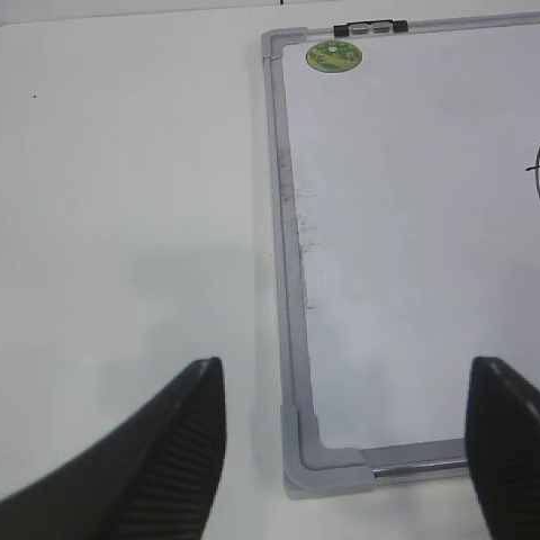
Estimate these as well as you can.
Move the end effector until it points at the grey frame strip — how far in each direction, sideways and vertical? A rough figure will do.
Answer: Move the gripper 1 centimetre to the left and 13 centimetres down.
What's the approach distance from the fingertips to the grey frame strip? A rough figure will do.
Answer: The grey frame strip: 12 centimetres.
